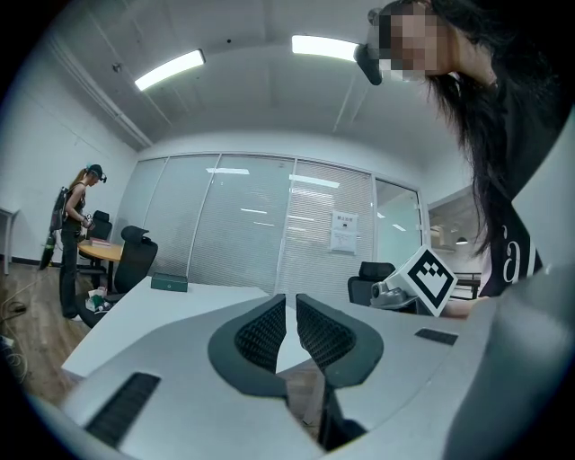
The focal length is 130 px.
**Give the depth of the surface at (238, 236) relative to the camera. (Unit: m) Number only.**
1.47

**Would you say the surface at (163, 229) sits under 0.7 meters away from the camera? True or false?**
False

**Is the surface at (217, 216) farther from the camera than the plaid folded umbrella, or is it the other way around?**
No plaid folded umbrella visible

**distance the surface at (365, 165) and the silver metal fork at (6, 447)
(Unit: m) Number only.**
Not in frame

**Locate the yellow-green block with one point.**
Not visible

